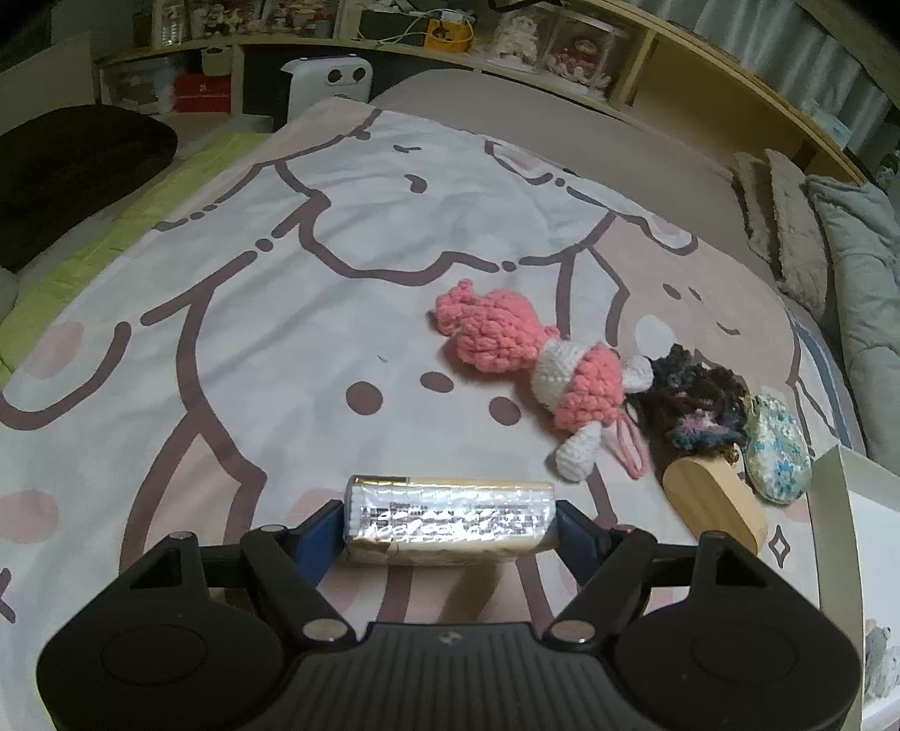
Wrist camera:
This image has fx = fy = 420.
> If the photo were rotated 180 degrees, would the wooden block seen at (704, 491) be to the right or left of the foil-wrapped block seen at (398, 521)? Answer in JSON.
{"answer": "left"}
> If the foil-wrapped block seen at (398, 521) slides left in the image, does the sideways gap between it and the wooden block seen at (704, 491) get smaller? Answer in JSON.
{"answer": "no"}
